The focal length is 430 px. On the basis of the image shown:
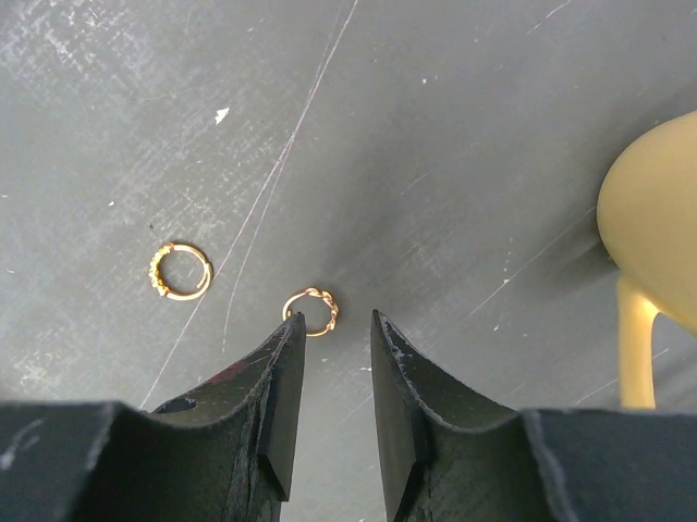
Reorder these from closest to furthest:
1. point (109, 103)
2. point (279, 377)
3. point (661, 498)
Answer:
1. point (661, 498)
2. point (279, 377)
3. point (109, 103)

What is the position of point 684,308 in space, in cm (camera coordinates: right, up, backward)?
(9.3, -1.2, -11.7)

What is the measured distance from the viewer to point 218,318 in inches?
6.65

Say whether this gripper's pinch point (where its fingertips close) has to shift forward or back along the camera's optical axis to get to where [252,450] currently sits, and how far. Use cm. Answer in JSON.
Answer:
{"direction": "back", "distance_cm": 8.7}

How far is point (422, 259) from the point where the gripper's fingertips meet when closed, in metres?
0.042

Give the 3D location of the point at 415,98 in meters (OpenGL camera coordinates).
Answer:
(0.023, 0.057, -0.145)

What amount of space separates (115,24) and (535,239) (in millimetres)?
163

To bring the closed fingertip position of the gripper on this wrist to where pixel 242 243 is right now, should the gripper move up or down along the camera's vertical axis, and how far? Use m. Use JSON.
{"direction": "up", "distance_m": 0.028}

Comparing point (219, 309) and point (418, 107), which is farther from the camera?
point (219, 309)

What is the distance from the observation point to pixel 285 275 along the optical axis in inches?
6.47

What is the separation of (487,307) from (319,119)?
0.320ft

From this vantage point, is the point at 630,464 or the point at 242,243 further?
the point at 242,243

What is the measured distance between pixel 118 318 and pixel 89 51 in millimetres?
96

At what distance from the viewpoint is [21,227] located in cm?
15.4

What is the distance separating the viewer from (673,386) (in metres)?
0.188

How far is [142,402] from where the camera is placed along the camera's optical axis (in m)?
0.181

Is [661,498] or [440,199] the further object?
[440,199]

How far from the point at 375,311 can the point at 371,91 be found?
0.249 ft

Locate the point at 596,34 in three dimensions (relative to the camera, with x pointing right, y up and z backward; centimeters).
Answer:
(8.3, 7.7, -14.1)

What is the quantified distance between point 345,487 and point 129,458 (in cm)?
19.0

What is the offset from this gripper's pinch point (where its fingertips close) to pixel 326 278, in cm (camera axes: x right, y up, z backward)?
(-0.5, 1.5, -1.6)

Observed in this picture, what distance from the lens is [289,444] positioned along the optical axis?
4.16 inches

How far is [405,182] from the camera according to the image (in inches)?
6.08

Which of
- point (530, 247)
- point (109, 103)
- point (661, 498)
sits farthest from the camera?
point (530, 247)

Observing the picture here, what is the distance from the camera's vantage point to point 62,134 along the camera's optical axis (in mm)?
144

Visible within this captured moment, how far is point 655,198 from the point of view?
0.125 metres

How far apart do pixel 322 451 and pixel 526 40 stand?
0.182 meters
